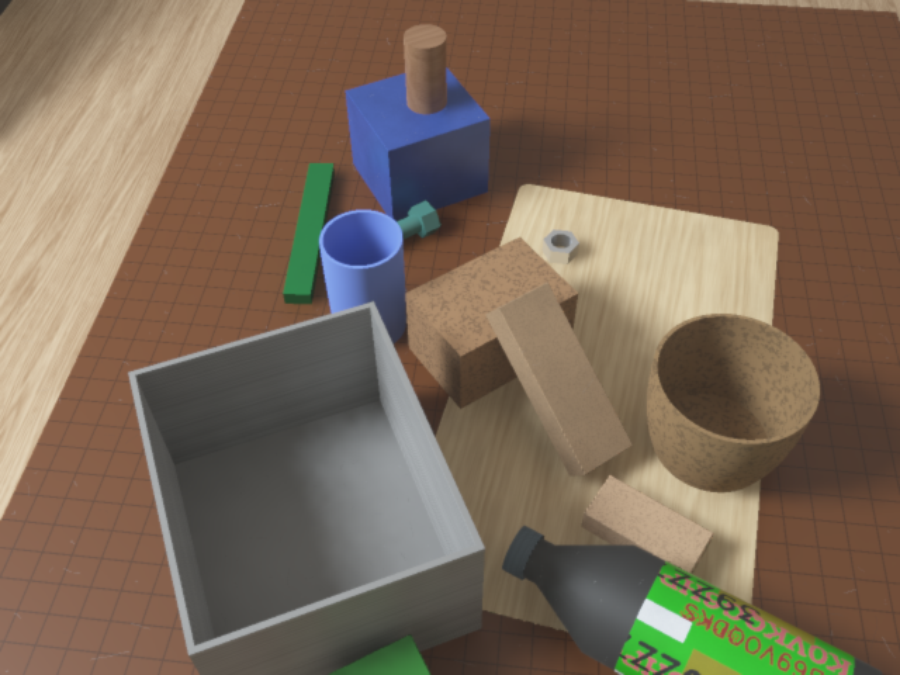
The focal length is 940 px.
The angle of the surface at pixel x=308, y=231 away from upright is 90°.
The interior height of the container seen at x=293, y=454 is 4 in.
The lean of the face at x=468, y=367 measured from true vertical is 0°.
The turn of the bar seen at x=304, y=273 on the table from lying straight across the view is 88°.
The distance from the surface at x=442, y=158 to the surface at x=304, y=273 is 6 in.
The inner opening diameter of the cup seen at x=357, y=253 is 2 in.
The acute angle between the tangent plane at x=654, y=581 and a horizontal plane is 11°.
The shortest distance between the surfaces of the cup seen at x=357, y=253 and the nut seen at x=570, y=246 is 5 in.
